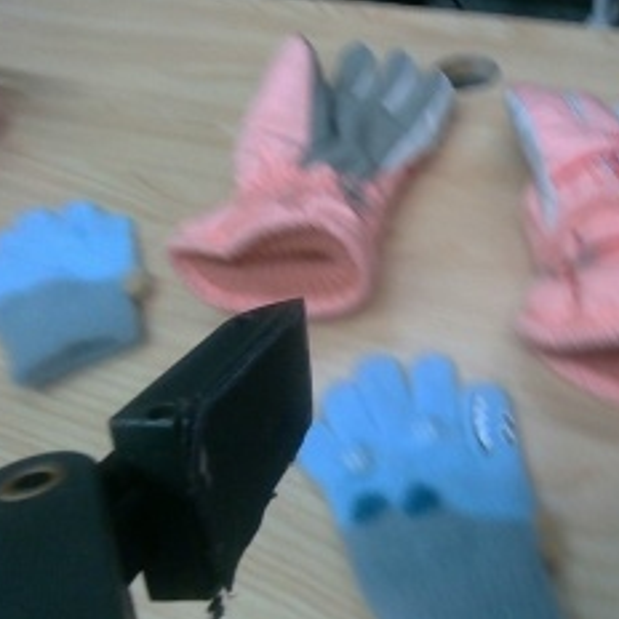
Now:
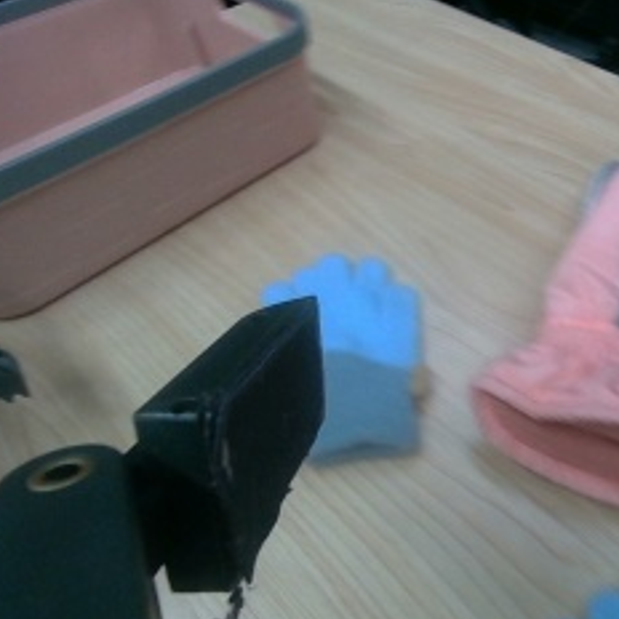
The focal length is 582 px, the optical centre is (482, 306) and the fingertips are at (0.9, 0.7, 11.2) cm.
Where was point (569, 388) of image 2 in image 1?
[249, 219]
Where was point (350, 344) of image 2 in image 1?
[59, 273]
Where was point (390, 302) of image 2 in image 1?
[100, 232]
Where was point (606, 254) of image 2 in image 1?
[282, 114]
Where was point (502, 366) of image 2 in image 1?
[191, 227]
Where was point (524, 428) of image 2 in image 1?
[228, 276]
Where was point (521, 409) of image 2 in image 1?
[213, 255]
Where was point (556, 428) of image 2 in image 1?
[251, 262]
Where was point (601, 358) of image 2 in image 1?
[282, 192]
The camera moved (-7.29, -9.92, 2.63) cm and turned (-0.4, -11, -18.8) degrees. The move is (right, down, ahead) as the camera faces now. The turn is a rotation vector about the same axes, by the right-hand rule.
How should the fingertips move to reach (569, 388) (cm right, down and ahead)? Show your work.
In image 1: (249, 219)
Lens distortion: small
Corrected for the turn = (249, 219) rotated by (0.4, 11, 18.8) degrees = (407, 170)
Disparity in y = 170 - 388 = -218 px
Pixels from centre = 170 - 306 = -136 px
Depth = (focal length · move down - pixels from centre · move ahead) / disparity = (582 · (-9.92) - (-136) · 2.63) / (-218) = (-5773.44 - (-357.68)) / (-218) = -5415.76 / (-218) = 24.8 cm
Right of the camera = (x - centre x) · depth / focal length = (569 - 482) · 24.8 / 582 = 3.7 cm
Down from the camera = (y - centre y) · depth / focal length = (388 - 306) · 24.8 / 582 = 3.5 cm
From the fingertips = (right, down, depth) - fingertips = (3.7, 3.5, 24.8) - (0.9, 0.7, 11.2) = (2.8, 2.8, 13.6) cm
If I closed now, would that point be between the fingertips? no
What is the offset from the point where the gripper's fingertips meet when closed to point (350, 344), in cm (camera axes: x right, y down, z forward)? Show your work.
In image 1: (59, 273)
Lens distortion: small
Corrected for the turn = (59, 273) rotated by (0.4, 11, 18.8) degrees = (238, 169)
Disparity in y = 169 - 344 = -175 px
Pixels from centre = 169 - 306 = -137 px
Depth = (focal length · move down - pixels from centre · move ahead) / disparity = (582 · (-9.92) - (-137) · 2.63) / (-175) = (-5773.44 - (-360.31)) / (-175) = -5413.13 / (-175) = 30.9 cm
Right of the camera = (x - centre x) · depth / focal length = (350 - 482) · 30.9 / 582 = -7.0 cm
Down from the camera = (y - centre y) · depth / focal length = (344 - 306) · 30.9 / 582 = 2.0 cm
From the fingertips = (right, down, depth) - fingertips = (-7.0, 2.0, 30.9) - (0.9, 0.7, 11.2) = (-7.9, 1.3, 19.7) cm
If I closed now, would that point be between the fingertips? no
